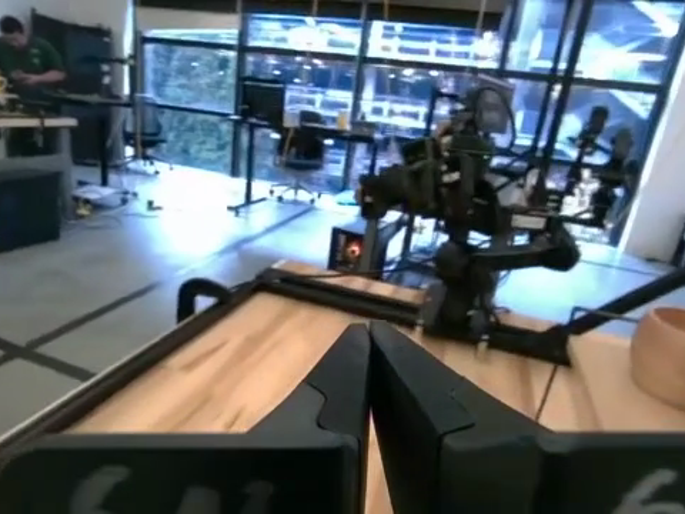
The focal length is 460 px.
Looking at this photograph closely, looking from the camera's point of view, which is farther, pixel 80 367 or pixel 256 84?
pixel 256 84

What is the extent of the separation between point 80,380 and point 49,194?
1.90m

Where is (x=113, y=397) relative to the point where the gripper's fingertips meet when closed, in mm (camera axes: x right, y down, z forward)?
(-280, 148, 427)

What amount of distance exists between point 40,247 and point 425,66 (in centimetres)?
368.3

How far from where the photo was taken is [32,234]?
314.0 centimetres

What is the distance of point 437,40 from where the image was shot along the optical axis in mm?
4458

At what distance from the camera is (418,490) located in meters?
0.07

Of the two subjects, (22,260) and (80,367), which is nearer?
(80,367)

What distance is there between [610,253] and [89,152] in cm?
539.6

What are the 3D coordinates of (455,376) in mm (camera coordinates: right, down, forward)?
(18, 19, 76)

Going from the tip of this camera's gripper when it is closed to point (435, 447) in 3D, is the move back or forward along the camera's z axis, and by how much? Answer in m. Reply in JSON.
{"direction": "back", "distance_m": 0.049}

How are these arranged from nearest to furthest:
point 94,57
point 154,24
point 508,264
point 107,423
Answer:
point 107,423, point 508,264, point 94,57, point 154,24

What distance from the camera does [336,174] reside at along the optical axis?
5141 mm

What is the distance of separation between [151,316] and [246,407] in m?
2.12

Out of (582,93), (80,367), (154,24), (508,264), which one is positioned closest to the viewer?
(508,264)

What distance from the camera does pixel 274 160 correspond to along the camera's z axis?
508.9cm

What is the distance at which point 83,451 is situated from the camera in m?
0.03

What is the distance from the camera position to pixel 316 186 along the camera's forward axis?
5270 millimetres

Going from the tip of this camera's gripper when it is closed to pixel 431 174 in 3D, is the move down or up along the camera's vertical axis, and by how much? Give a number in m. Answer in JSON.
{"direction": "up", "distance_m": 0.130}

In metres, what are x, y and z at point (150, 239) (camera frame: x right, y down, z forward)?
(-1.518, -0.141, 3.583)

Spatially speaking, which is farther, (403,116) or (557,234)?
(403,116)

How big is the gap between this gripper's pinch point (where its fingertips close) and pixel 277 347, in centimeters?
61.6

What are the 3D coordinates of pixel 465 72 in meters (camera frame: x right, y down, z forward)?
(1.165, -1.752, 4.436)

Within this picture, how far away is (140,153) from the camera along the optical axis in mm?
5475

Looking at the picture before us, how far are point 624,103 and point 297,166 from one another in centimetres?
321.2

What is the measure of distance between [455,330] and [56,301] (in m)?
2.42

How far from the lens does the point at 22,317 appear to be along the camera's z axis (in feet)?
7.43
